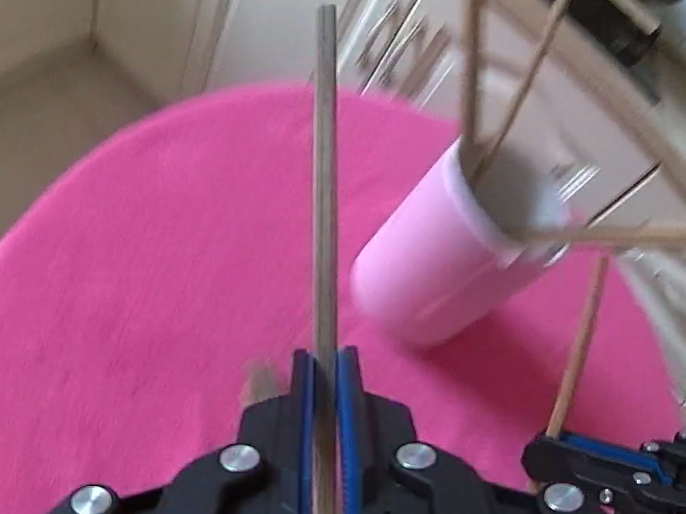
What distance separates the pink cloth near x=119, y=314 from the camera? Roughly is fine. Roughly 23 centimeters from the viewpoint.
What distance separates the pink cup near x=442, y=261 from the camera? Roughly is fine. Roughly 23 centimeters from the viewpoint.
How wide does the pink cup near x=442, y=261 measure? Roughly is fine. Best guess: 7 centimeters.
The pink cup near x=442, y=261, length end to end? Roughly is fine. Around 13 centimeters long.
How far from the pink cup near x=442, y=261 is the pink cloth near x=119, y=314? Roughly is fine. Roughly 17 centimeters in a straight line.
